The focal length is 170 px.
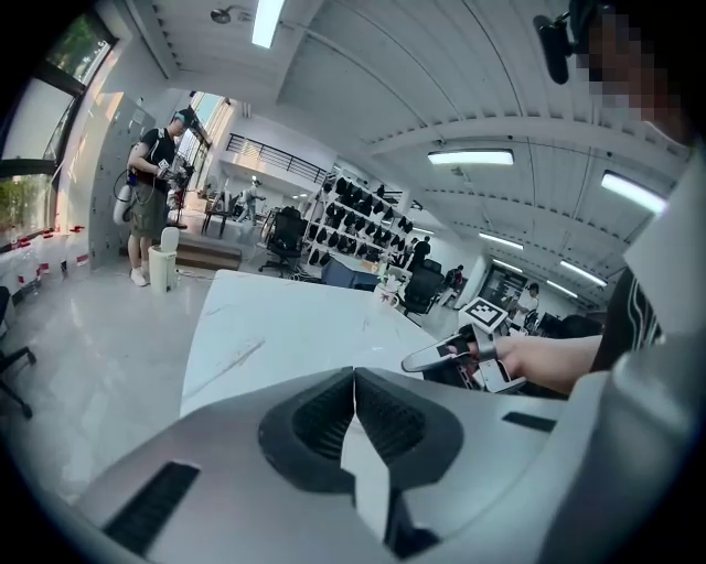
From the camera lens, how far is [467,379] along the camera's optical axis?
195 mm

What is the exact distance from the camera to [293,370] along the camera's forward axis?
0.257 meters

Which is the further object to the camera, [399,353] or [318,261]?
[318,261]

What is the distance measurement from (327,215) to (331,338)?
2467 mm

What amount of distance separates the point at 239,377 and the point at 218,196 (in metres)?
3.378

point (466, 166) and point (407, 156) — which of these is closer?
point (466, 166)

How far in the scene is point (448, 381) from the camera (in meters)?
0.211

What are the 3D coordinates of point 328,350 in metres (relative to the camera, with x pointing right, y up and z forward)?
(-0.049, -0.140, 0.339)

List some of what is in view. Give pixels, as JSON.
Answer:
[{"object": "person", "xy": [150, 186]}]

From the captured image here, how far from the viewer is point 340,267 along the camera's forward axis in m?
2.113

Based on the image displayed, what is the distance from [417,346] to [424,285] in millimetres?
2303

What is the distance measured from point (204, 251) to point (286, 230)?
135.9cm

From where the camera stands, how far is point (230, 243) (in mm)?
2513

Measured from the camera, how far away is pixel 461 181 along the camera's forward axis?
102.03 inches

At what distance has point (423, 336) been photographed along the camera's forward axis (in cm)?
57.5

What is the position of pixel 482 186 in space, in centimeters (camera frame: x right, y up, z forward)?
(249.3, 188.1, 239.1)

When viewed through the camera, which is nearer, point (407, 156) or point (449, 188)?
point (407, 156)

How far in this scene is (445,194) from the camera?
3393 millimetres
